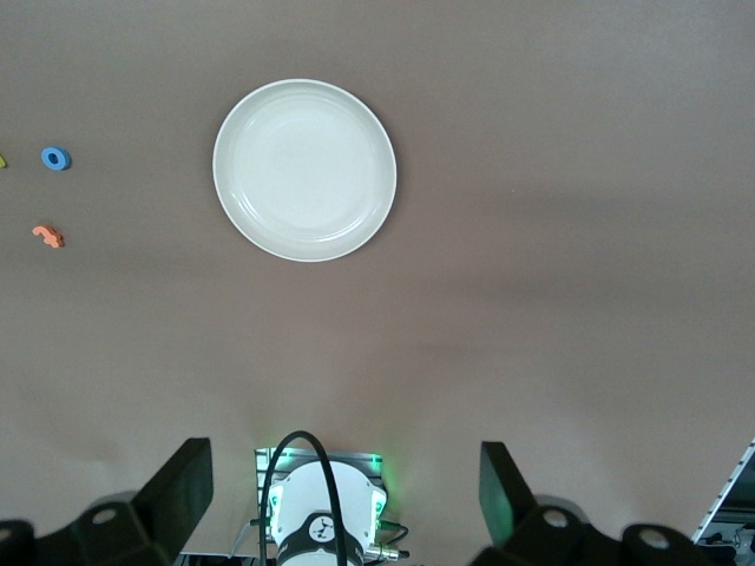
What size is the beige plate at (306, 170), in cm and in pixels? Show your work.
Real size ≈ 20.0 cm
Opposite edges: (212, 170), (396, 170)
Size in pixels = 396 − 212 = 184 px
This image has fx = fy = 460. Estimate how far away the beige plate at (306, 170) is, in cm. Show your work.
Depth = focal length × real size ÷ size in pixels = 460 × 20.0 ÷ 184 = 50.0 cm
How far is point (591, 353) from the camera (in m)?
0.629
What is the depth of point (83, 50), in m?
0.462
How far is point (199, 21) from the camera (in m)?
0.452
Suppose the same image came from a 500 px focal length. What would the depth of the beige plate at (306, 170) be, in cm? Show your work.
Depth = focal length × real size ÷ size in pixels = 500 × 20.0 ÷ 184 = 54.3 cm
